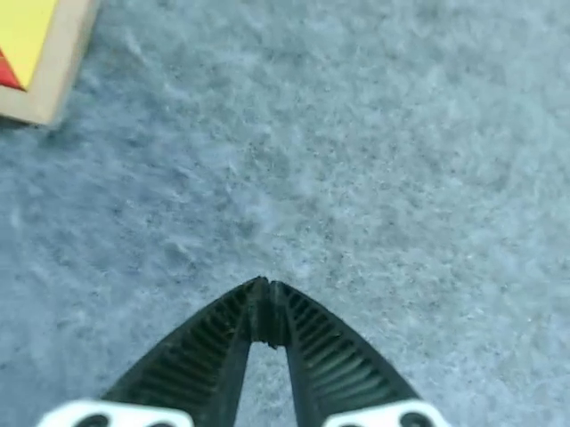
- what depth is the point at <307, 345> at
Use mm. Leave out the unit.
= 96
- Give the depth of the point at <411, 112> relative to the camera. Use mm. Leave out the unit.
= 167
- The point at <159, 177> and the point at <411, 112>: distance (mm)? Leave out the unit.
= 104
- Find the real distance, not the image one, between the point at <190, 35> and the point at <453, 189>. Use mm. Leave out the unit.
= 122
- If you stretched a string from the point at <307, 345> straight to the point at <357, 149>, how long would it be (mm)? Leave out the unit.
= 91
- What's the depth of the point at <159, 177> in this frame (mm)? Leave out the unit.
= 151
